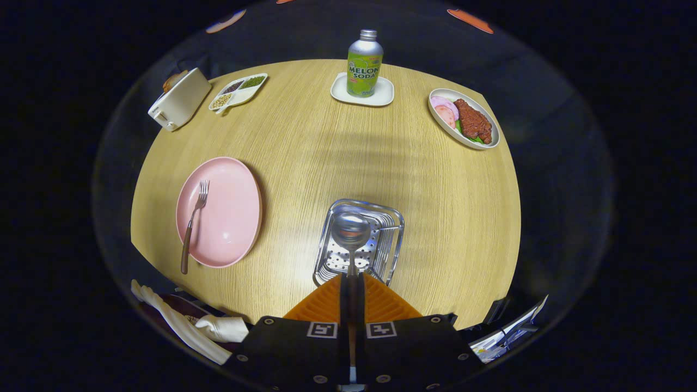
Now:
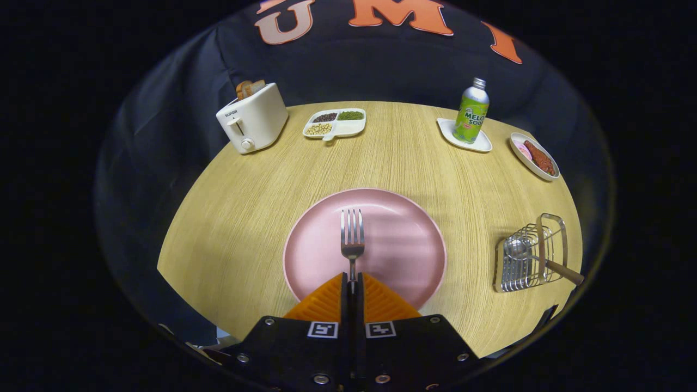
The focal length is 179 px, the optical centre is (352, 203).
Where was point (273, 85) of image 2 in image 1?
[194, 70]
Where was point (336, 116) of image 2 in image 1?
[241, 85]
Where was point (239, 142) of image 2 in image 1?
[166, 125]
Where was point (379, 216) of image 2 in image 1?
[231, 180]
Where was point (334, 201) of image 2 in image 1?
[203, 169]
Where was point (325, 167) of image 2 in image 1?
[214, 137]
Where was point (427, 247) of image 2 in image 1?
[256, 208]
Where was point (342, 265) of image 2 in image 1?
[207, 220]
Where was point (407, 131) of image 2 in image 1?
[296, 90]
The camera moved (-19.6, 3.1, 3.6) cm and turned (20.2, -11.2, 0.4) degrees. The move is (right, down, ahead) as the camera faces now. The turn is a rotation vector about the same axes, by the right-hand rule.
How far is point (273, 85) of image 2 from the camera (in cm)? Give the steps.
Match in image 1: (194, 70)
Lens distortion: too large to triangulate
Depth by eye: about 36.6 cm
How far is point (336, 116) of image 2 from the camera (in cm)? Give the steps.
Match in image 1: (241, 85)
Lens distortion: too large to triangulate
Depth by eye: about 44.2 cm
